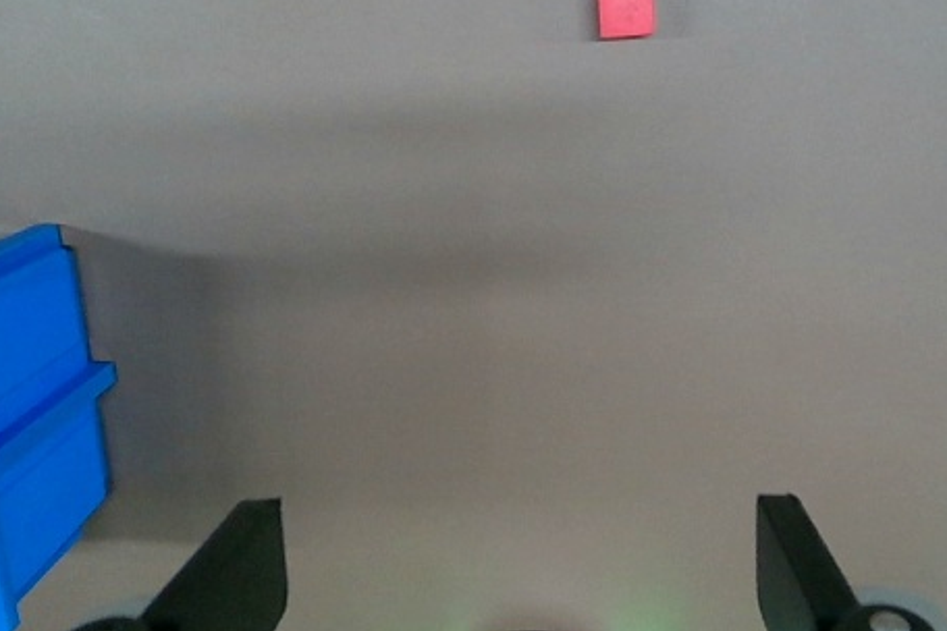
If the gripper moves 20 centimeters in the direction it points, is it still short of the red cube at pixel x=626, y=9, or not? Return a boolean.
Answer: true
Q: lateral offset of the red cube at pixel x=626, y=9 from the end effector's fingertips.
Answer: 1.9 inches to the right
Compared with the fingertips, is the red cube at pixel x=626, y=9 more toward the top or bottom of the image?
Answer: top
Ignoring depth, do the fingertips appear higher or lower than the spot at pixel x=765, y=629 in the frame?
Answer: higher
